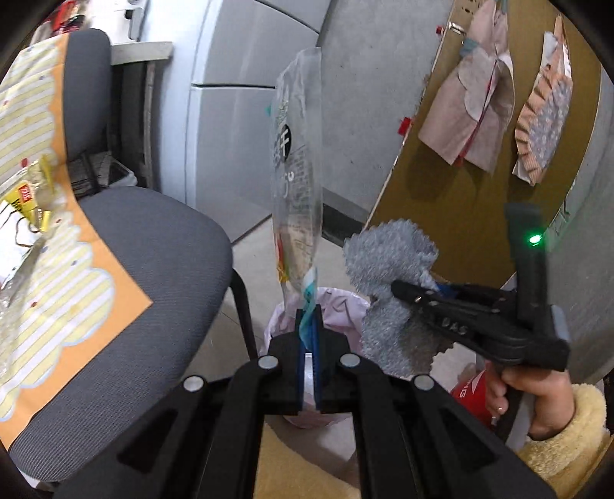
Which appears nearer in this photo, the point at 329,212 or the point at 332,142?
the point at 332,142

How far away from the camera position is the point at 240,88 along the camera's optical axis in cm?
48.8

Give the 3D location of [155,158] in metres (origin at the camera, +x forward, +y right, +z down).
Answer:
(0.579, -0.472, -0.314)

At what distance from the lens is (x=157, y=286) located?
0.628 ft

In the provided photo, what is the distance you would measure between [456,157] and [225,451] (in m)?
0.824

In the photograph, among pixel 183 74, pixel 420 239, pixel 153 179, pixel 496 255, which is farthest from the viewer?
pixel 496 255

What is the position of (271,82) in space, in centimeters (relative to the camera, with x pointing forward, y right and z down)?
(57.6, -10.6, -54.5)

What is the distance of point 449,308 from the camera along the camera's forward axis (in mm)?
140

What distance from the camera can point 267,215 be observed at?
107.0 centimetres

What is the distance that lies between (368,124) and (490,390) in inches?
36.90

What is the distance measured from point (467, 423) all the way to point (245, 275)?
83.3cm

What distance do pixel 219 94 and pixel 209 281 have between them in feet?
1.627

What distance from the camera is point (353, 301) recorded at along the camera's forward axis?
19.87 inches

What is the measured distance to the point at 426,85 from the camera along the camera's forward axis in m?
0.558

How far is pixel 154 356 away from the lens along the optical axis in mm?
151

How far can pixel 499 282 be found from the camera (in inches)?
32.40

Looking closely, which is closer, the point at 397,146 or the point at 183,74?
the point at 183,74
